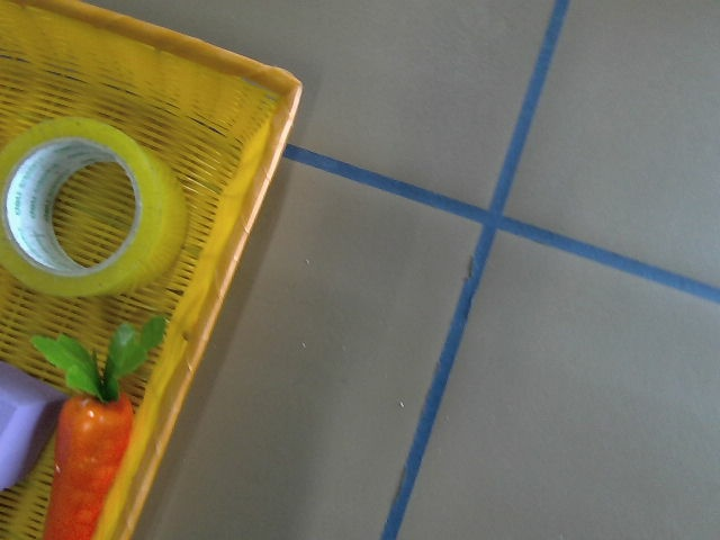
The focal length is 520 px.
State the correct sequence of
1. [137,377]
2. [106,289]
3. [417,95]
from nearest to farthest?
1. [106,289]
2. [137,377]
3. [417,95]

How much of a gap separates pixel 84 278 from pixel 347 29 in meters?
0.242

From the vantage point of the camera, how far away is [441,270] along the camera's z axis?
1.171 feet

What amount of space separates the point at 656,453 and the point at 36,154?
44.2cm

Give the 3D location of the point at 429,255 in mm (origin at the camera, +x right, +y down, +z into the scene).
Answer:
(47, -9, 358)

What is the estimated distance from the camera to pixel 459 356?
35.4cm

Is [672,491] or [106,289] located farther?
[672,491]

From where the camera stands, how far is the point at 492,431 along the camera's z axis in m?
0.352

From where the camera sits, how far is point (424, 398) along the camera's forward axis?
0.352 metres

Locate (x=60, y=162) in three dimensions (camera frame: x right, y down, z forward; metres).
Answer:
(-0.193, -0.068, 0.333)

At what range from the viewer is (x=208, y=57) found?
30.5cm

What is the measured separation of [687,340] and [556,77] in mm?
204

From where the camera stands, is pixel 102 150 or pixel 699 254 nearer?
pixel 102 150

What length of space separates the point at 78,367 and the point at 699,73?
0.451 meters

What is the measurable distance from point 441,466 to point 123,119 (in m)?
0.322

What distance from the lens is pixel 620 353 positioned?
0.355 meters

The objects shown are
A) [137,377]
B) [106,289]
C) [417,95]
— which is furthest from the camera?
[417,95]

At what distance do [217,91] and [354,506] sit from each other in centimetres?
28.4

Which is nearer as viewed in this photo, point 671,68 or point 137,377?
point 137,377

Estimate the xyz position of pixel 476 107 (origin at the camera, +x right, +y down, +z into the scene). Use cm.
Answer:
(8.1, -11.3, 36.6)

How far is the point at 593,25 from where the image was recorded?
0.370 metres

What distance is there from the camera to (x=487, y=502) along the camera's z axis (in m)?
0.349

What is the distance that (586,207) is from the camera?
36.1cm
